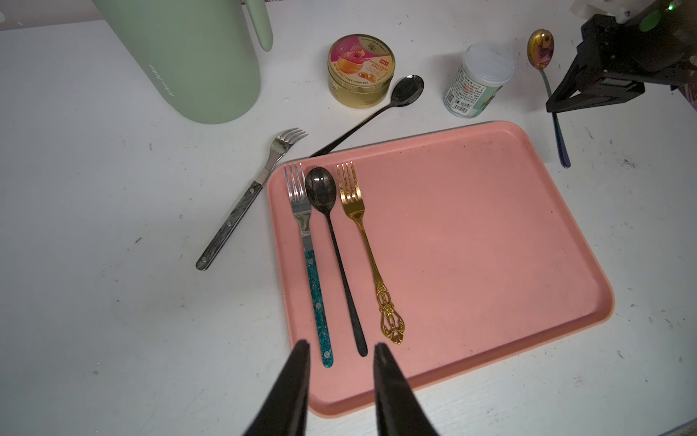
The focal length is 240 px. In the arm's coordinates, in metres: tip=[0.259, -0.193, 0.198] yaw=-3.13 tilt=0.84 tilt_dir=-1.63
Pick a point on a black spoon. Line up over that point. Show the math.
Black spoon: pixel (320, 185)
Spot straight below the gripper: (331, 326)
Gap right in the picture ≈ -0.015 m
Gap up in the picture ≈ 0.151 m
Picture right, in the arm's axes = (cos(yaw), sin(yaw)) = (cos(-3.13), sin(-3.13)) = (-1.000, -0.012)
Picture up, in the arm's axes = (-sin(yaw), cos(yaw)) = (0.012, -1.000)
Move = gap right × picture right + gap up × picture up = -0.015 × (-1.000, -0.012) + 0.151 × (0.012, -1.000) = (0.017, -0.151) m
Target = tip + move = (0.259, -0.193) + (0.017, -0.151) = (0.276, -0.344) m
Distance to move = √(0.017² + (-0.151)²) = 0.152 m
Lined up already (within 0.02 m)? 0.152 ≥ 0.02, so no
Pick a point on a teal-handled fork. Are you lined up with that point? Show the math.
Teal-handled fork: pixel (301, 206)
Spot straight below the gripper: (331, 326)
Gap right in the picture ≈ -0.039 m
Gap up in the picture ≈ 0.128 m
Picture right, in the arm's axes = (cos(yaw), sin(yaw)) = (cos(-3.13), sin(-3.13)) = (-1.000, -0.012)
Picture up, in the arm's axes = (-sin(yaw), cos(yaw)) = (0.012, -1.000)
Move = gap right × picture right + gap up × picture up = -0.039 × (-1.000, -0.012) + 0.128 × (0.012, -1.000) = (0.041, -0.128) m
Target = tip + move = (0.259, -0.193) + (0.041, -0.128) = (0.300, -0.321) m
Distance to move = √(0.041² + (-0.128)²) = 0.134 m
Lined up (within 0.02 m)? 0.134 ≥ 0.02, so no
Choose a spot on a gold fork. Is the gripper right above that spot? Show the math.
Gold fork: pixel (352, 200)
Spot straight below the gripper: (331, 326)
Gap right in the picture ≈ 0.026 m
Gap up in the picture ≈ 0.140 m
Picture right, in the arm's axes = (cos(yaw), sin(yaw)) = (cos(-3.13), sin(-3.13)) = (-1.000, -0.012)
Picture up, in the arm's axes = (-sin(yaw), cos(yaw)) = (0.012, -1.000)
Move = gap right × picture right + gap up × picture up = 0.026 × (-1.000, -0.012) + 0.140 × (0.012, -1.000) = (-0.024, -0.140) m
Target = tip + move = (0.259, -0.193) + (-0.024, -0.140) = (0.235, -0.333) m
Distance to move = √((-0.024)² + (-0.140)²) = 0.142 m
Lined up (within 0.02 m)? 0.142 ≥ 0.02, so no
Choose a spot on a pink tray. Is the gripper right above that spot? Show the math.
Pink tray: pixel (494, 277)
Spot straight below the gripper: (331, 326)
Gap right in the picture ≈ 0.199 m
Gap up in the picture ≈ 0.050 m
Picture right, in the arm's axes = (cos(yaw), sin(yaw)) = (cos(-3.13), sin(-3.13)) = (-1.000, -0.012)
Picture up, in the arm's axes = (-sin(yaw), cos(yaw)) = (0.012, -1.000)
Move = gap right × picture right + gap up × picture up = 0.199 × (-1.000, -0.012) + 0.050 × (0.012, -1.000) = (-0.198, -0.052) m
Target = tip + move = (0.259, -0.193) + (-0.198, -0.052) = (0.061, -0.245) m
Distance to move = √((-0.198)² + (-0.052)²) = 0.205 m
Lined up (within 0.02 m)? 0.205 ≥ 0.02, so no
